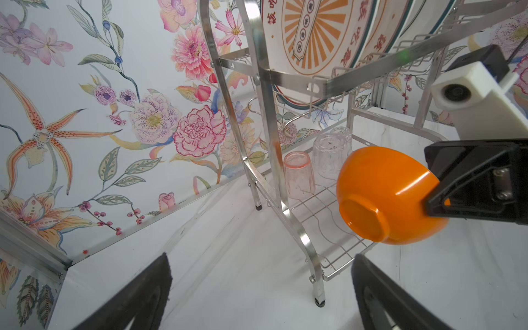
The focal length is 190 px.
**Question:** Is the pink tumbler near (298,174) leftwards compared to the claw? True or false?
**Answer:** false

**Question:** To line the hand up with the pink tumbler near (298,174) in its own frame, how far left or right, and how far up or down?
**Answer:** Right: 0.080 m and down: 0.106 m.

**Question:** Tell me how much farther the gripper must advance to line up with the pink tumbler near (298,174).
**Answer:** Roughly 0.264 m.

